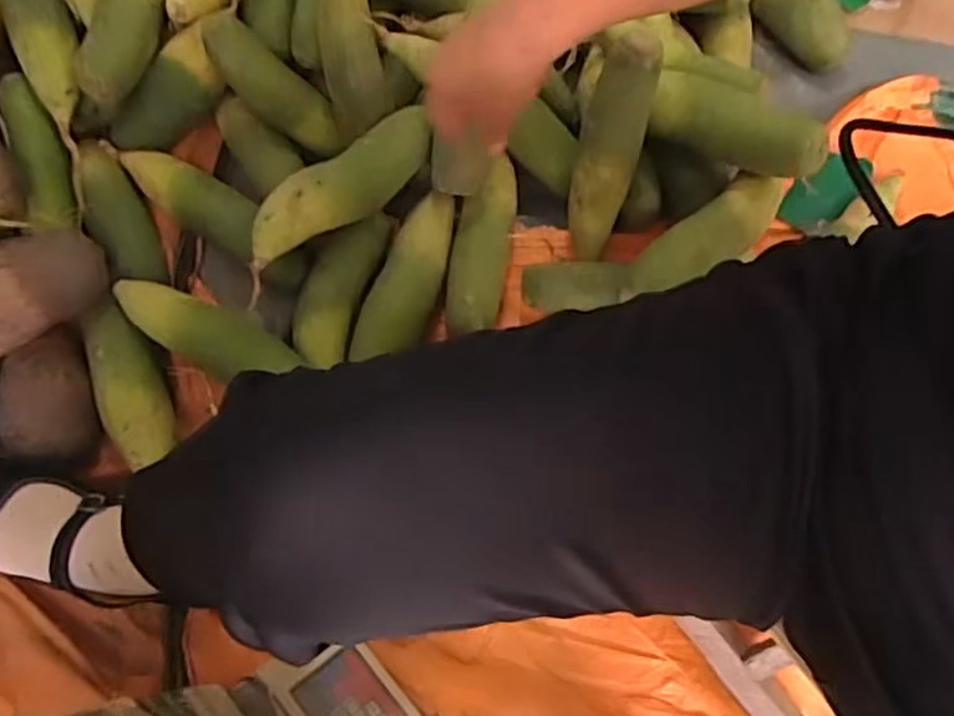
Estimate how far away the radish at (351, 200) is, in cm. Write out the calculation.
Edge pixels: (252, 243), (429, 135)
Actual size ≈ 19.3 cm
Apparent size = √((429 - 252)² + (243 - 135)²) = 207 px
Focal length ≈ 740 px
Depth = focal length × actual size / apparent size = 740 × 19.3 / 207 = 69.0 cm
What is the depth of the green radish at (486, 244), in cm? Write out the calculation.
Edge pixels: (499, 155), (464, 334)
Actual size ≈ 17.2 cm
Apparent size = √((499 - 464)² + (334 - 155)²) = 182 px
Depth = focal length × actual size / apparent size = 740 × 17.2 / 182 = 69.9 cm
